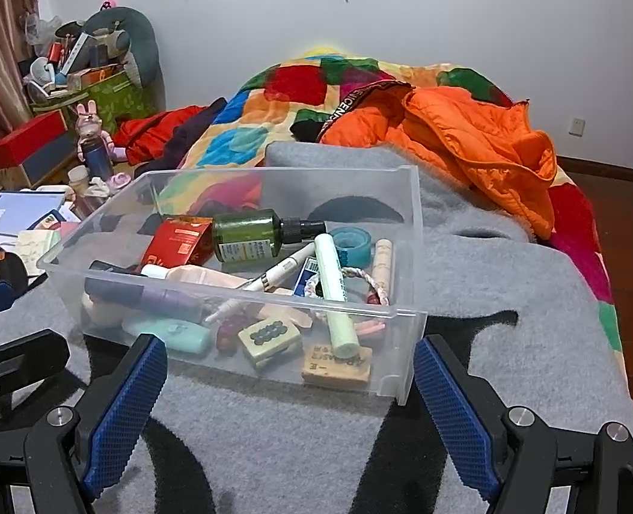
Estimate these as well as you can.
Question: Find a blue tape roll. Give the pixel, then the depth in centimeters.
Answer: 351,242, 30.1 cm

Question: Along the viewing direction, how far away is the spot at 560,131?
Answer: Approximately 153.4 cm

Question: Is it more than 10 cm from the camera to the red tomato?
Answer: No red tomato visible

